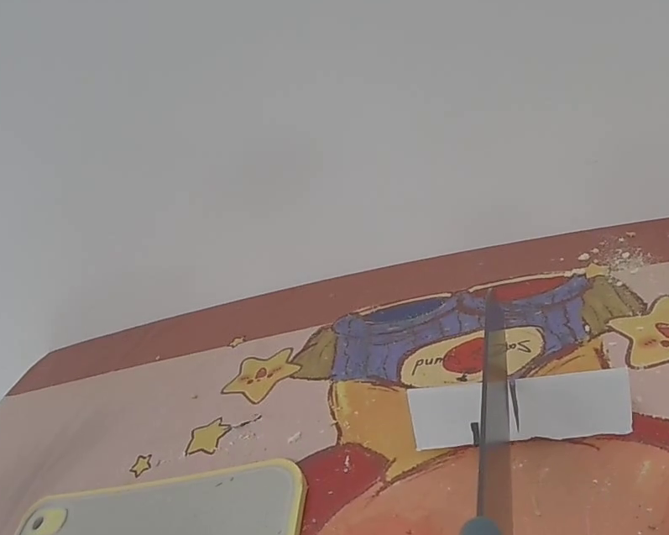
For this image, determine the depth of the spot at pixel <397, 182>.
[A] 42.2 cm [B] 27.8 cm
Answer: [A] 42.2 cm
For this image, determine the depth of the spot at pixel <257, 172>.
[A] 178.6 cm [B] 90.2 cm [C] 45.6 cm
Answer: [C] 45.6 cm
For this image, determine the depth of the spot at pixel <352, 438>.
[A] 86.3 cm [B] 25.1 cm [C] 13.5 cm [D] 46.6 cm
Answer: [B] 25.1 cm
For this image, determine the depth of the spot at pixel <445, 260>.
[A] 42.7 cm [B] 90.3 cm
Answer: [A] 42.7 cm
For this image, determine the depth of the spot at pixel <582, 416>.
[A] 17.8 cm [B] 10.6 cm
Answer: [A] 17.8 cm
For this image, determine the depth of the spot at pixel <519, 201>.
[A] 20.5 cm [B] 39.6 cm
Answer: [B] 39.6 cm
